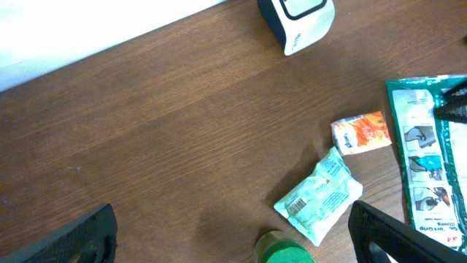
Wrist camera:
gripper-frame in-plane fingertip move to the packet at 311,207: 11.2 centimeters right, 17.3 centimeters down
